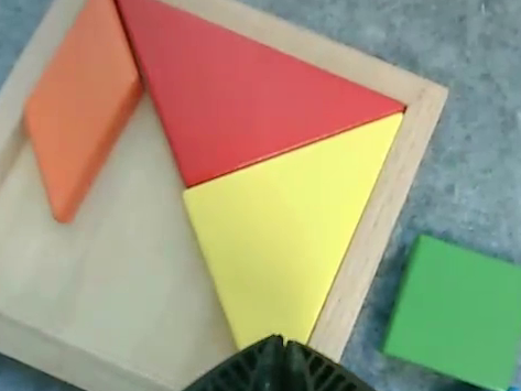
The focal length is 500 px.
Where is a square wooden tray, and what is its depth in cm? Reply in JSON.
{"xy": [86, 270], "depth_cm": 14.4}
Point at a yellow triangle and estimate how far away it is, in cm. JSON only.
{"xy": [278, 229], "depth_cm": 14.0}
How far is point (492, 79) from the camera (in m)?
0.161
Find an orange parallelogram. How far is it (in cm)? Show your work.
Position in the image: (79, 104)
Opposite edges: (37, 80), (121, 129)
Span in the image = sqrt((121 - 37)**2 + (129 - 80)**2) = 97 px
Actual span ~ 2.7 cm
Distance = focal length * actual span / span in the image = 500 * 2.7 / 97 = 13.9 cm
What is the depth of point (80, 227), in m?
0.146
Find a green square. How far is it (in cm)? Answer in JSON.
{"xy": [459, 313], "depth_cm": 13.8}
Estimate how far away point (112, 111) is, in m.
0.144
